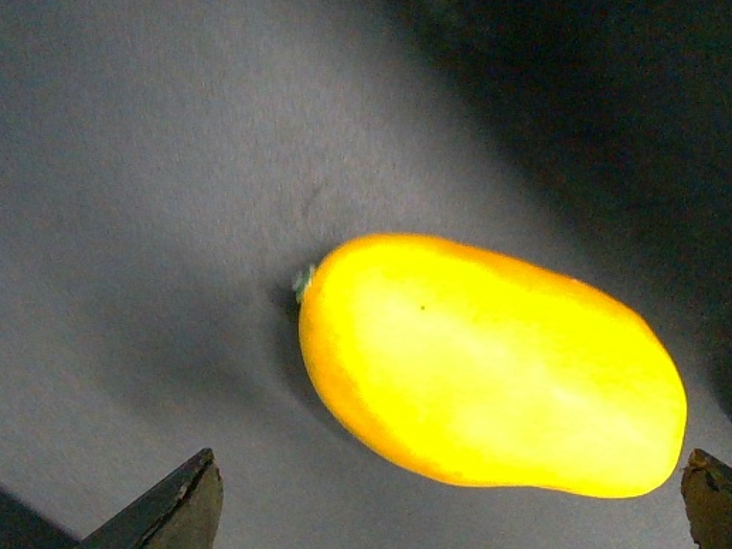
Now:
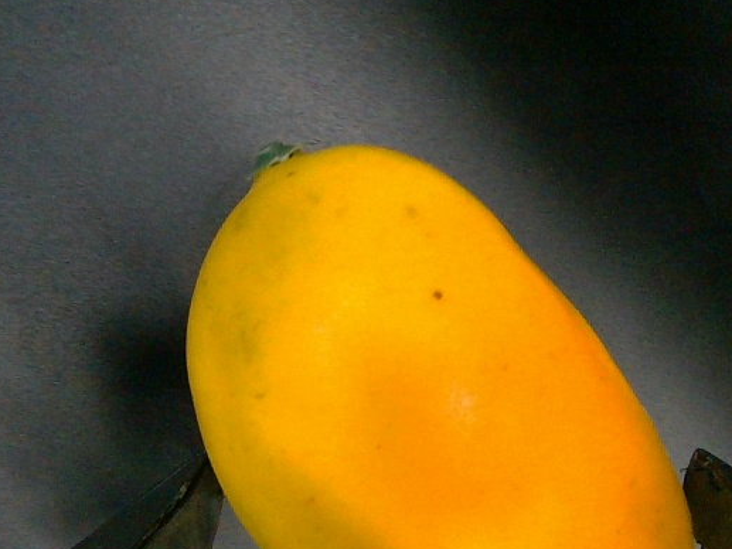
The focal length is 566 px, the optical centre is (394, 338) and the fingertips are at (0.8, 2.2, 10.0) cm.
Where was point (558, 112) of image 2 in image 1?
[521, 132]
